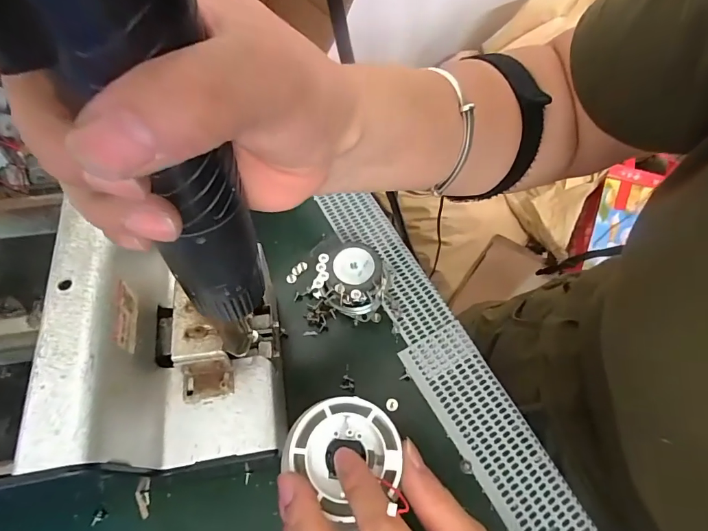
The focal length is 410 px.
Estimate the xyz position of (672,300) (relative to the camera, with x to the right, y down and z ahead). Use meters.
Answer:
(0.146, 0.016, 0.186)

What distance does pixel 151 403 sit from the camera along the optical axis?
0.664 feet

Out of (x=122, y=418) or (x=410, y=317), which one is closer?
(x=122, y=418)

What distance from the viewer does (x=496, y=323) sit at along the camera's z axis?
0.445 m

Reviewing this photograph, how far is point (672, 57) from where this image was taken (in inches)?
7.32

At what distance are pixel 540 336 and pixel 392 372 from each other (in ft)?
0.471

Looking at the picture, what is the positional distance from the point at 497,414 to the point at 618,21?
0.244 metres

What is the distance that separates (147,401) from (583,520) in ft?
0.881

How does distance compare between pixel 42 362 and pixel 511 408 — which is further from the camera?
pixel 511 408

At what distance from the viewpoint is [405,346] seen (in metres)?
0.308

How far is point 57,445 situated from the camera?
0.136 metres

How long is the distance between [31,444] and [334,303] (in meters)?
0.208

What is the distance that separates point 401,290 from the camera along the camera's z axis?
330mm

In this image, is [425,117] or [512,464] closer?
[425,117]

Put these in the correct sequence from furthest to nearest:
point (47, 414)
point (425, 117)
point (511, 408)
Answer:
point (511, 408) > point (425, 117) > point (47, 414)

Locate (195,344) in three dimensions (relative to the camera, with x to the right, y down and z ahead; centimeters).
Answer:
(-7.7, 3.8, 19.8)

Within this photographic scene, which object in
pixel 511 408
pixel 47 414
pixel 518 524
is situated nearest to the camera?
pixel 47 414

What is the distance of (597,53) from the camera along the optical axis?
0.691ft

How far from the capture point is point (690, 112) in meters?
0.192

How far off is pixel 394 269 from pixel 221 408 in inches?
7.05

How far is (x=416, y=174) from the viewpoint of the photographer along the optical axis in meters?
0.204

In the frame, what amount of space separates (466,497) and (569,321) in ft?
0.562

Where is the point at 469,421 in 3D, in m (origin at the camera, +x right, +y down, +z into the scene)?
(0.081, 0.109, 0.284)
